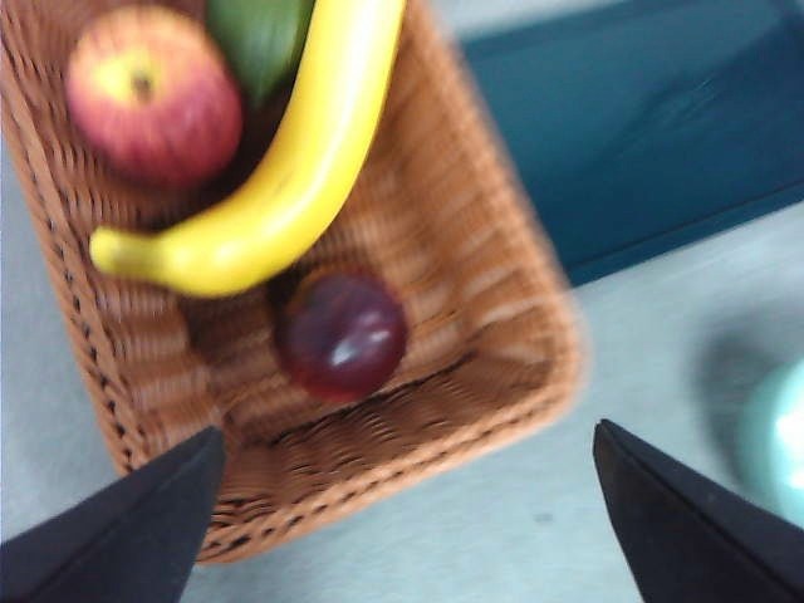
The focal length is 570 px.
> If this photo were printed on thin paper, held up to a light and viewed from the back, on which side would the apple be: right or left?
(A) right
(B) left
A
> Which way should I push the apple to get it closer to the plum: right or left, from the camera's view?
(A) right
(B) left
A
